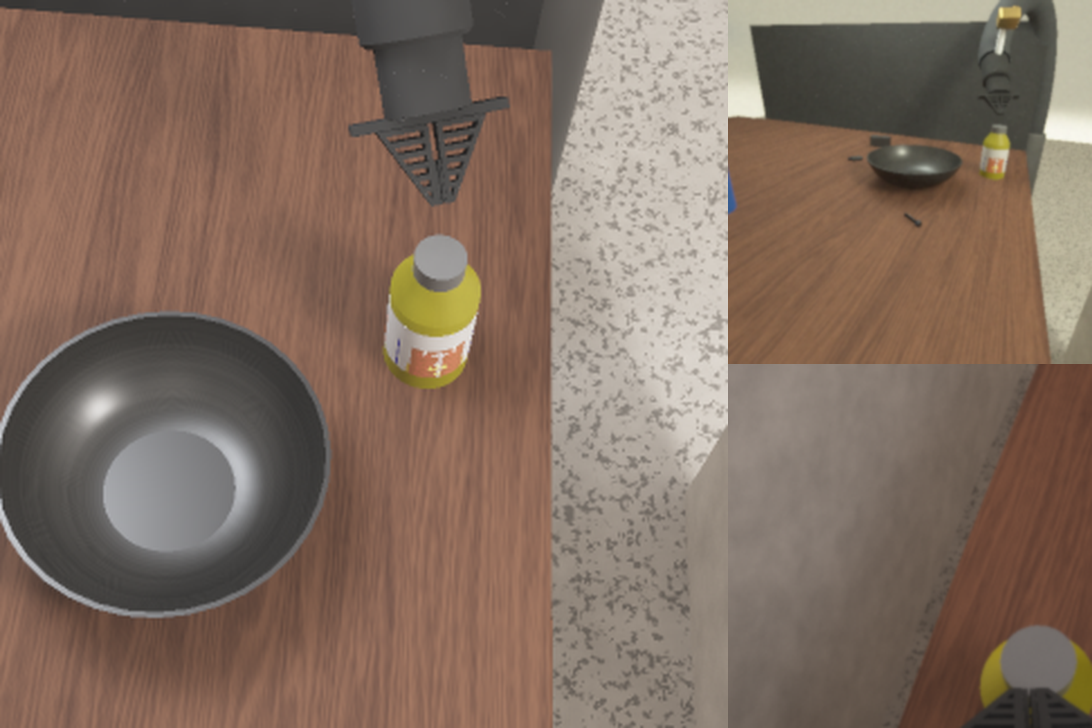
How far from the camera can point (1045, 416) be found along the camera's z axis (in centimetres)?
41.0

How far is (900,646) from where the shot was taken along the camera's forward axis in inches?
43.28

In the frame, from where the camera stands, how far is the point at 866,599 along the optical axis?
2.952 ft

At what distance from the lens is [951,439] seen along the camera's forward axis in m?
1.12
